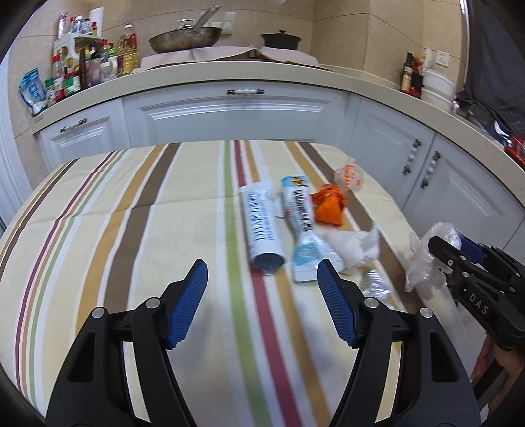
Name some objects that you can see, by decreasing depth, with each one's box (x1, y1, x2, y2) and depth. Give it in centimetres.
- black cooking pot: [261, 30, 301, 50]; 64.8 cm
- crumpled orange wrapper: [312, 184, 347, 226]; 21.3 cm
- blue white plastic wrapper: [282, 176, 344, 282]; 17.9 cm
- crumpled white tissue: [325, 223, 380, 275]; 16.5 cm
- blue white plastic wrapper: [239, 181, 285, 274]; 15.9 cm
- crumpled silver wrapper: [361, 267, 396, 310]; 15.7 cm

